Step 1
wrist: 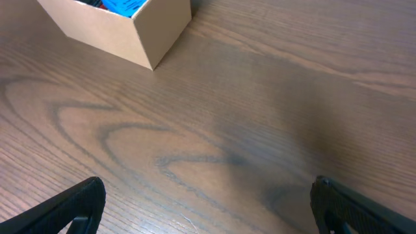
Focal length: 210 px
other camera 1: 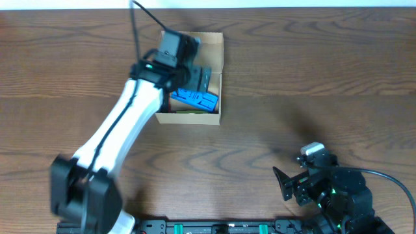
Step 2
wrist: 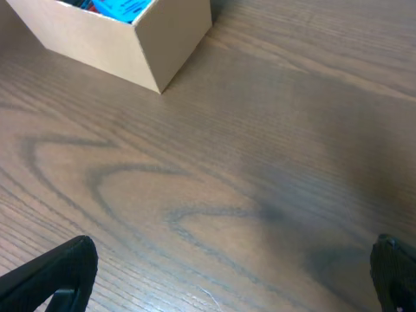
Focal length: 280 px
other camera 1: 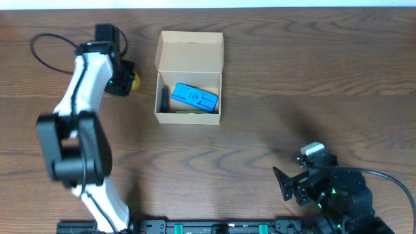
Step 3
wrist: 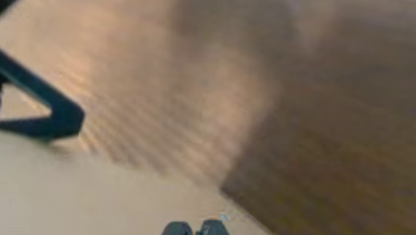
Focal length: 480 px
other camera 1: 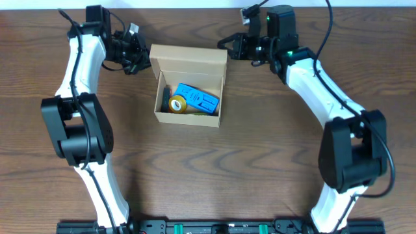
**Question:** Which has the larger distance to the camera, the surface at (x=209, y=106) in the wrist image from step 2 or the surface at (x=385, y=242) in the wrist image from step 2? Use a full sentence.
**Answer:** The surface at (x=209, y=106) in the wrist image from step 2, it's more distant.

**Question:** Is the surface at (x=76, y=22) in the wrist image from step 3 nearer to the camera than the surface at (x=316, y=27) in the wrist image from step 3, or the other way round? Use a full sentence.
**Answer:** The surface at (x=316, y=27) in the wrist image from step 3 is in front.

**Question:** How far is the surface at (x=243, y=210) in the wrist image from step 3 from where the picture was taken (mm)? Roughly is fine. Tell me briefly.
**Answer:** Roughly 330mm.

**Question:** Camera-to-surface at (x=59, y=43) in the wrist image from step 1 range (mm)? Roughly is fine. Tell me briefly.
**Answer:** 374mm or so.

